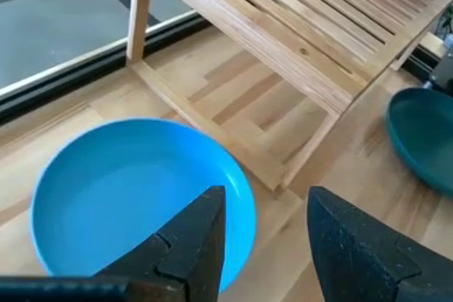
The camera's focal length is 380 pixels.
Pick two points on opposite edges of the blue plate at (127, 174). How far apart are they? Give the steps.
Physical span: about 19.7 cm
Edge pixels: (36, 190), (255, 211)
Span in pixels = sqrt((255 - 36)^2 + (211 - 190)^2) = 220 px
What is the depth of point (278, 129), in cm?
49.4
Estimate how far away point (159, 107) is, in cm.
45.7
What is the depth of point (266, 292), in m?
0.355
